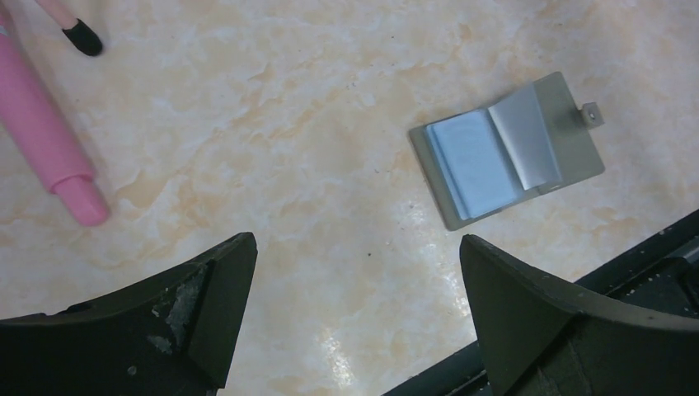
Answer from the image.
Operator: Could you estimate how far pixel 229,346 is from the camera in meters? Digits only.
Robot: 0.120
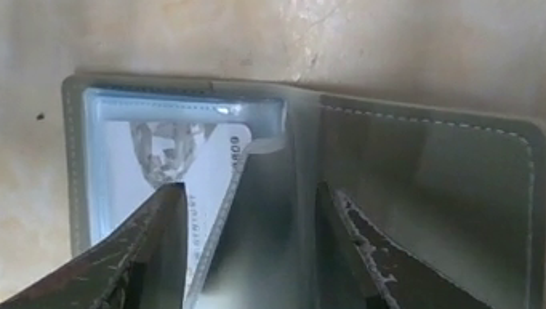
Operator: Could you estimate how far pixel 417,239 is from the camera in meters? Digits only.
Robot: 0.174
